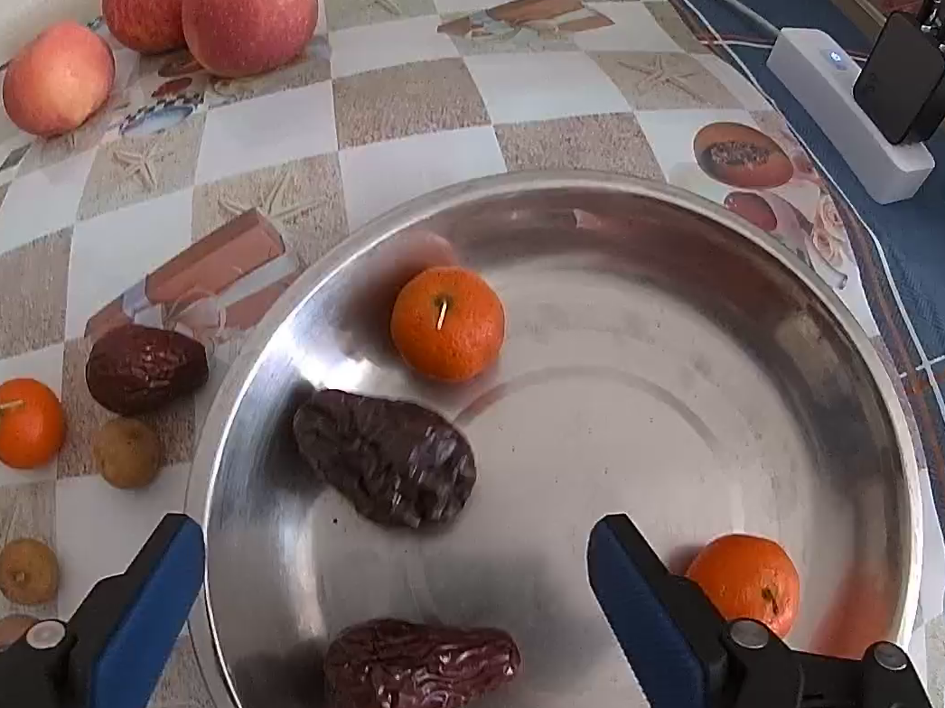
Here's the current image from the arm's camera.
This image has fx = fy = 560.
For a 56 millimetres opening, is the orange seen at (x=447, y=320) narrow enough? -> Yes
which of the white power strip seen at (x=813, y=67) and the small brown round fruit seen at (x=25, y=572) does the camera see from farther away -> The white power strip is deeper.
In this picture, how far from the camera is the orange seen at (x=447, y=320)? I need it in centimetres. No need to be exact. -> 16 centimetres or so.
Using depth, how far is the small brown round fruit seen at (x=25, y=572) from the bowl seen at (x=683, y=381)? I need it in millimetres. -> ~235 millimetres
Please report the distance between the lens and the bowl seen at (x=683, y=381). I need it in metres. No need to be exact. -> Looks like 0.17 metres.
